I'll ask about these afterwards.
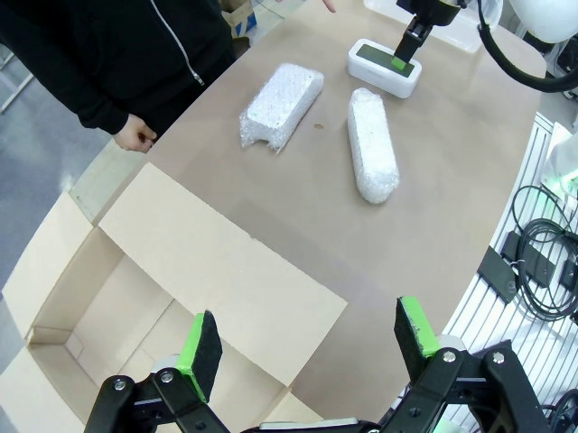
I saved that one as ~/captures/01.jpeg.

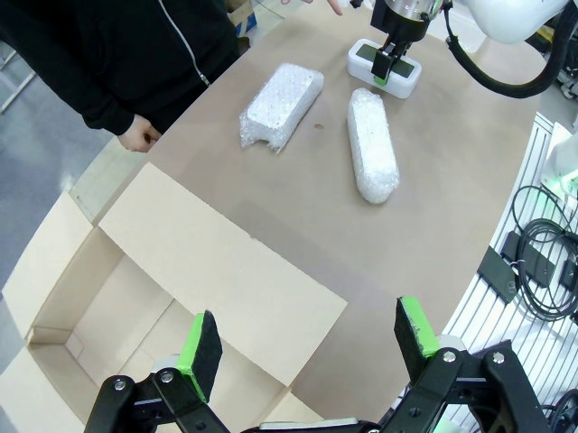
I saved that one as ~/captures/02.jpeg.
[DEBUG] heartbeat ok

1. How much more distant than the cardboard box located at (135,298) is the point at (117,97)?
12 centimeters farther.
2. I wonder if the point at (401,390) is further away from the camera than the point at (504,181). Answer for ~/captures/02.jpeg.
nope
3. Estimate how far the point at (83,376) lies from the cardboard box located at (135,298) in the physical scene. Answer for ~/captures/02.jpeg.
It's about 18 centimeters.
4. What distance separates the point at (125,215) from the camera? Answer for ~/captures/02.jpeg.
Roughly 42 centimeters from the viewpoint.
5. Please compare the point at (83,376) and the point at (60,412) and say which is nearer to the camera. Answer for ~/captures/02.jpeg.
Should be the point at (60,412).
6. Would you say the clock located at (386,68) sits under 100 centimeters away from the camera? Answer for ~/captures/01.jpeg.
yep
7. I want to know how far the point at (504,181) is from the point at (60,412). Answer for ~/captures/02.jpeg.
Best guess: 82 centimeters.
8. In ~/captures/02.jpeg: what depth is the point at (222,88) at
Maybe 60 centimeters.
